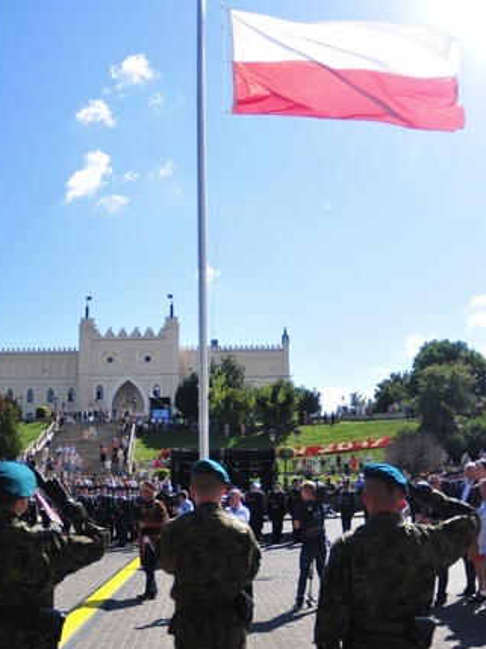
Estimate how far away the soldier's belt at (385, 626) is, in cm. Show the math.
Edges: (350, 629), (413, 626)
Real size ≈ 32.3 cm
Apparent size = √((413 - 350)² + (629 - 626)²) = 63 px
Focal length ≈ 670 px
Depth = focal length × real size / apparent size = 670 × 32.3 / 63 = 343.5 cm
